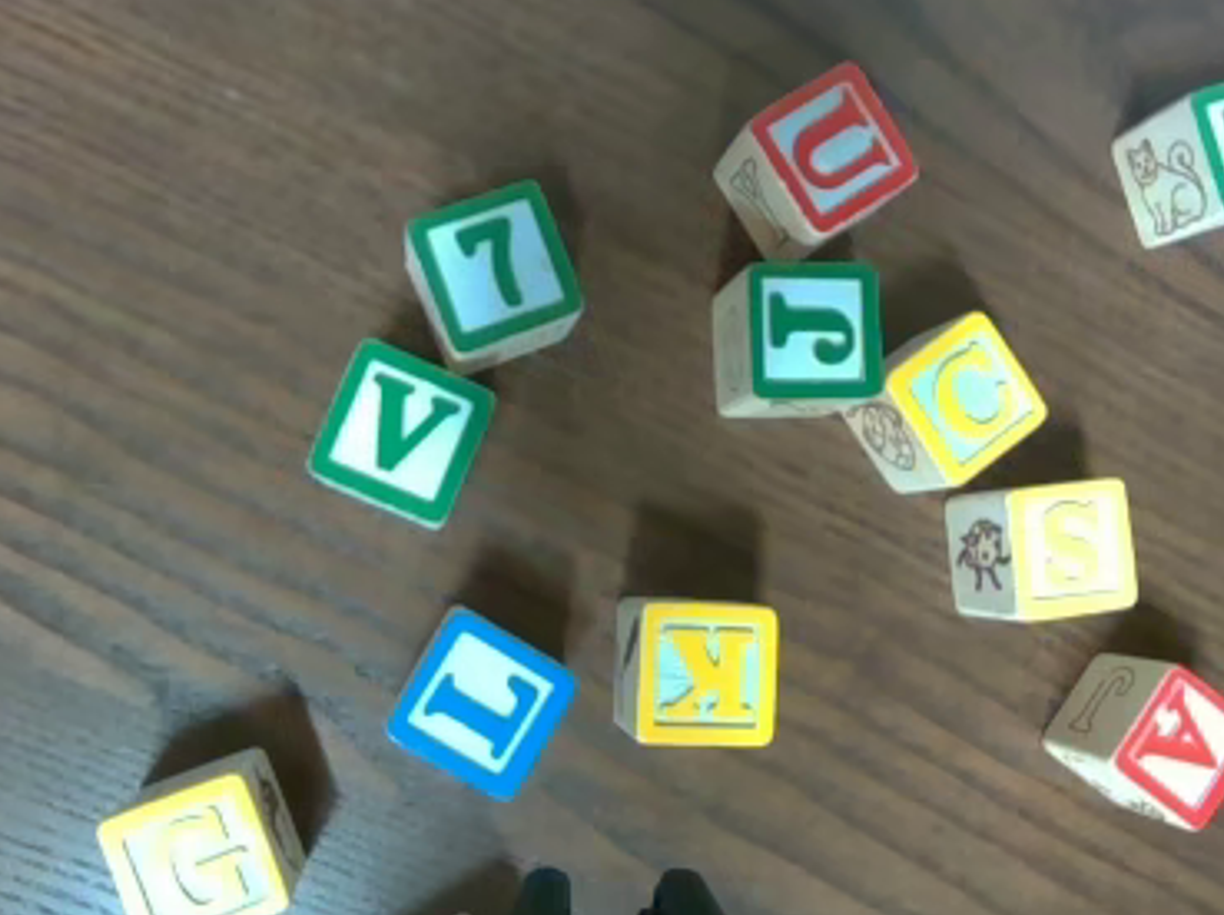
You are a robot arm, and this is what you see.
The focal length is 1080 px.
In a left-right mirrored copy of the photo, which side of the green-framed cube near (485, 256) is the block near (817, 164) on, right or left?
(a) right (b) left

b

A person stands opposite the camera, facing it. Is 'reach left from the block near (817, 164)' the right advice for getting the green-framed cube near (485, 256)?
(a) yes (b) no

b

